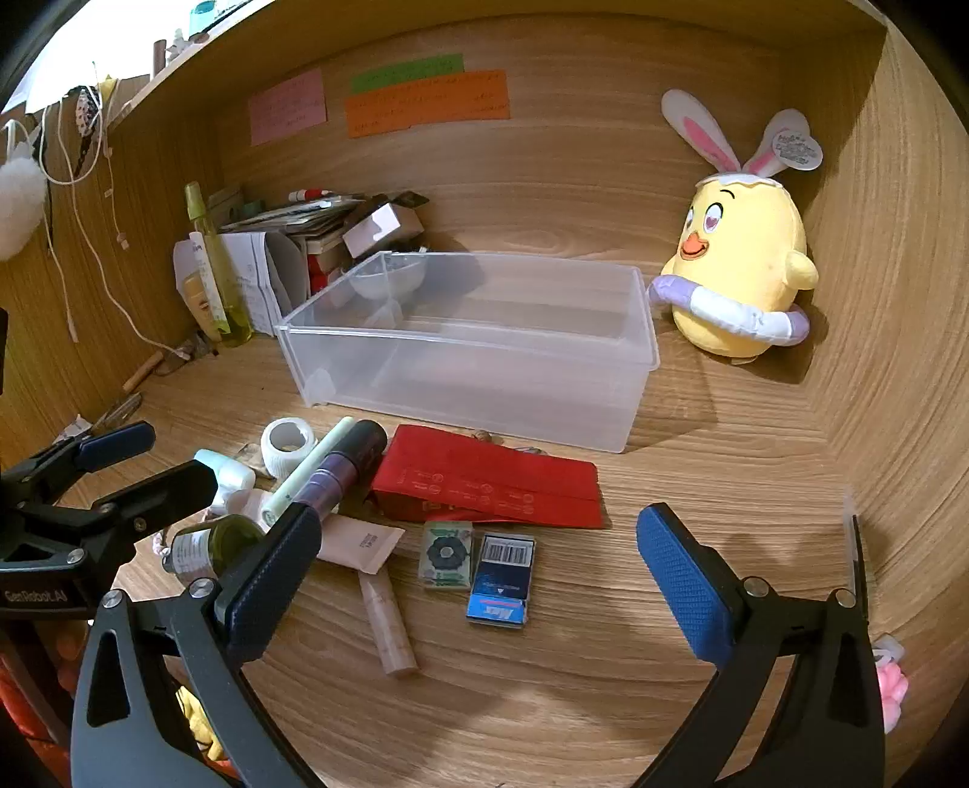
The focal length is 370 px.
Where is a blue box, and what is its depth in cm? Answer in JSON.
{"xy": [501, 582], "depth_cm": 16.3}
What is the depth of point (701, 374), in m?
0.288
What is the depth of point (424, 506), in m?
0.191
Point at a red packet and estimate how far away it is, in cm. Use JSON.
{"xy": [491, 485], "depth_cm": 20.0}
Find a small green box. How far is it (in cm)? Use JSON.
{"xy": [447, 555], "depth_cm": 17.3}
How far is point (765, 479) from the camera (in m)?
0.195
